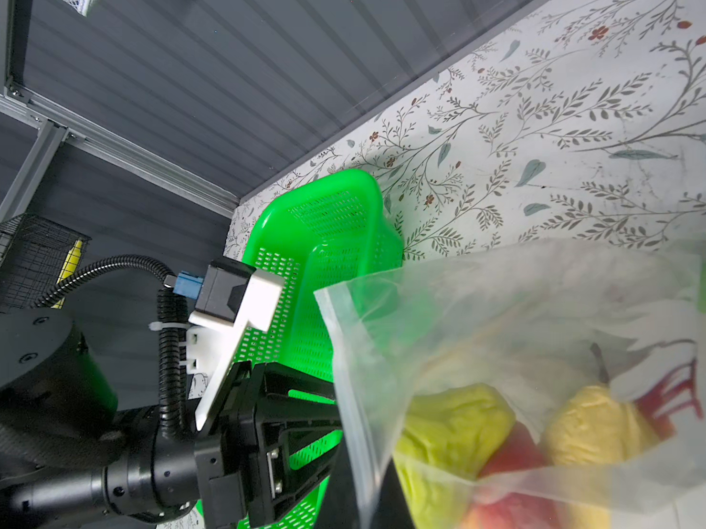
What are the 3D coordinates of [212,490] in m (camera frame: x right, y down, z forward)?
(-0.072, 0.109, 0.171)

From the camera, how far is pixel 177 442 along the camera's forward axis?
0.636 feet

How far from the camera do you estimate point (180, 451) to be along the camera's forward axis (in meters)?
0.192

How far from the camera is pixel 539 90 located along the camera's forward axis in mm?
331

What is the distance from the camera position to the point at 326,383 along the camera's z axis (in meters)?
0.248

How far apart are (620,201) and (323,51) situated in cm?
44.4

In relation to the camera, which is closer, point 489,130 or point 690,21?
point 690,21

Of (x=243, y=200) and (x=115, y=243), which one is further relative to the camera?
(x=243, y=200)

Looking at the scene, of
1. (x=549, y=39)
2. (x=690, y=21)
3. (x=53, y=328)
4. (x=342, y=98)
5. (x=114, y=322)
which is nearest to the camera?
(x=53, y=328)

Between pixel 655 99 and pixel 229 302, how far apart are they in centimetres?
35.9

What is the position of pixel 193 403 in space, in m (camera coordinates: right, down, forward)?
(-0.099, 0.081, 0.207)

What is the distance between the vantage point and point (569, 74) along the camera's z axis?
31.3cm

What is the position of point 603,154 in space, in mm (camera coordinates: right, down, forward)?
(218, -90, 269)

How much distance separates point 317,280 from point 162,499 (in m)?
0.337

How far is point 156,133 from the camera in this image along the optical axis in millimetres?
706

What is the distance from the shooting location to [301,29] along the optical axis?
1.539 feet

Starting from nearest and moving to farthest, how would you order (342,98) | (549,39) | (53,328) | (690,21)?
(53,328), (690,21), (549,39), (342,98)

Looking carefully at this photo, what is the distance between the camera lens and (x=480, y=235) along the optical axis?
0.330 meters

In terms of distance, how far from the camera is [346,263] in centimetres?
46.9

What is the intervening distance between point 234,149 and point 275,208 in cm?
33.1

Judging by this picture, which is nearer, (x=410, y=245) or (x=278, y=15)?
(x=410, y=245)

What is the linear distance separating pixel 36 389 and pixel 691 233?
39.0 cm

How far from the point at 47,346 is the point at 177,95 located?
0.584m
